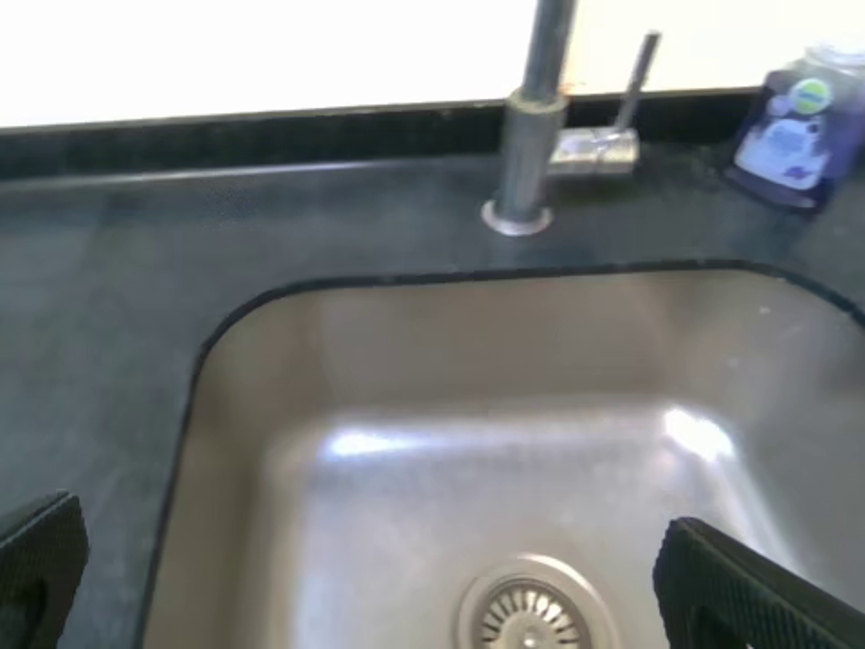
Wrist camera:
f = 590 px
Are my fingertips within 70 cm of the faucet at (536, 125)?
yes

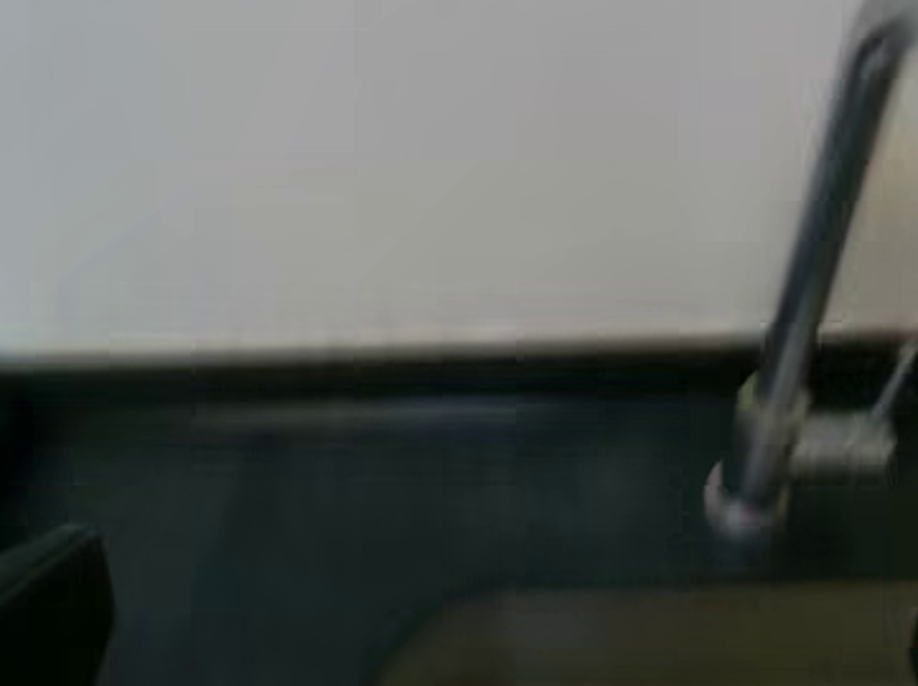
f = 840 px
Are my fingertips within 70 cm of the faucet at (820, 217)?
yes

